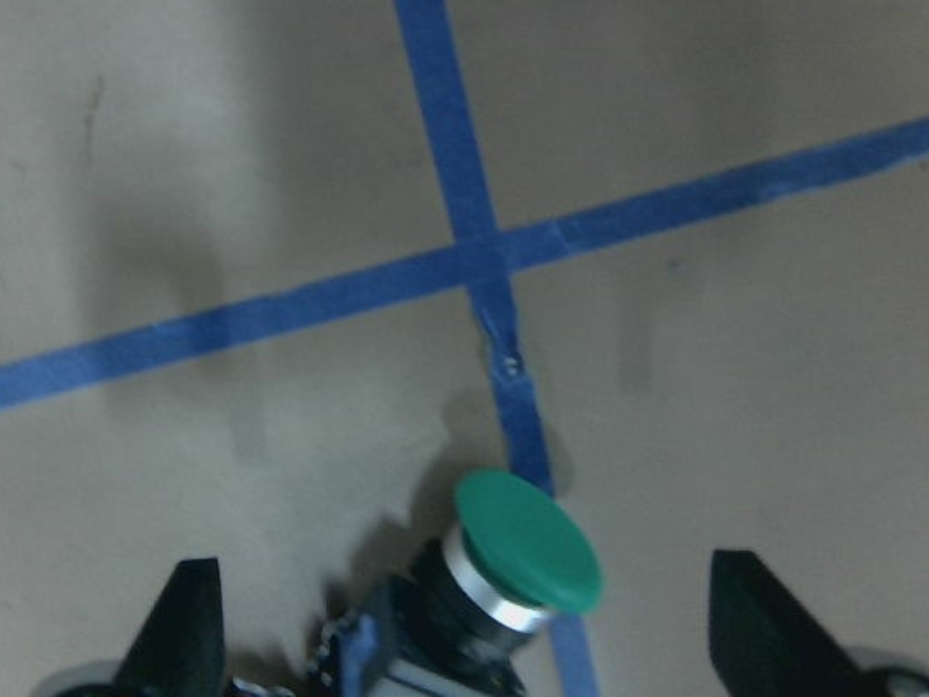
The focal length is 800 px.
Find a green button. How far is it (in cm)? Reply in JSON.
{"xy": [527, 549], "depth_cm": 17.4}
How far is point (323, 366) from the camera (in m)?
0.185
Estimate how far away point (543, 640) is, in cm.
21.9
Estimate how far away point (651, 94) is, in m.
0.173
